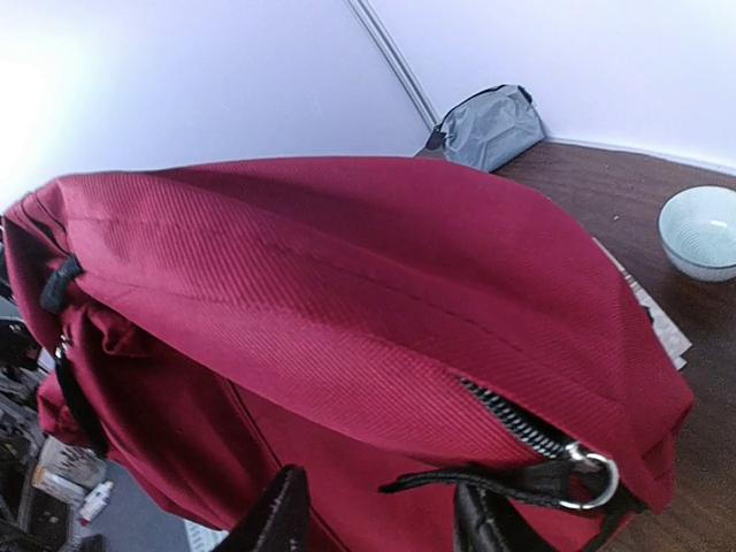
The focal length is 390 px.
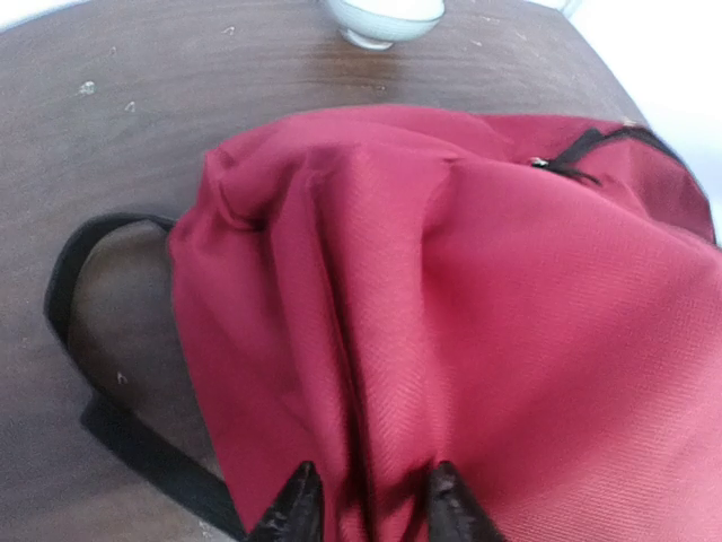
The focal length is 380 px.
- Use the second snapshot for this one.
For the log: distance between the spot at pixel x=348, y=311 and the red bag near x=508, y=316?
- Around 4.8 cm, point to point.
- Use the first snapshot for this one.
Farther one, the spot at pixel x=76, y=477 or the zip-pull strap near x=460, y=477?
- The farther one is the spot at pixel x=76, y=477.
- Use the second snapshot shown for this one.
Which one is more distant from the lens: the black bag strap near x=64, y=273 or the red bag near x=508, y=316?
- The black bag strap is the farther one.
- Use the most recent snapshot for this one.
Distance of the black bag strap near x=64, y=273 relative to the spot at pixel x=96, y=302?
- Around 2.6 cm, point to point.
